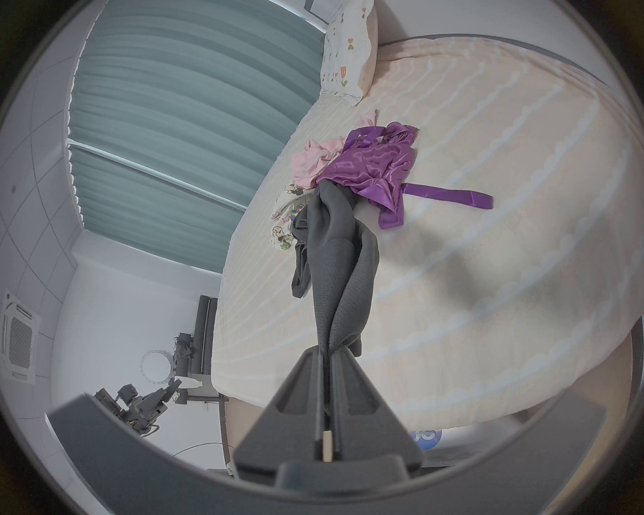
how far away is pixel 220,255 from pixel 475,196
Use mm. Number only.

2900

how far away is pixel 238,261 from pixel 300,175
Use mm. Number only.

922

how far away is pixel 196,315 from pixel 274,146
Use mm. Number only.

2643

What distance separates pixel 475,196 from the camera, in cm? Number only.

15.6

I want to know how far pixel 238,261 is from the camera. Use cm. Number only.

111.7

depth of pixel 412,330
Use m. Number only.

0.190

